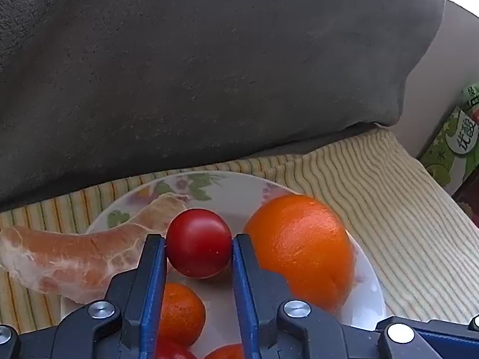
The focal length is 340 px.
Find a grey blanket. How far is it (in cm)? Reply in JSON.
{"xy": [66, 37], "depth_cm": 14.6}
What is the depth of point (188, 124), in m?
0.234
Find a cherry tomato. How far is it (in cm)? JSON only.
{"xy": [199, 243], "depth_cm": 11.4}
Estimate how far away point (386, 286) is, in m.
0.219
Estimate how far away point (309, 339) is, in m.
0.068
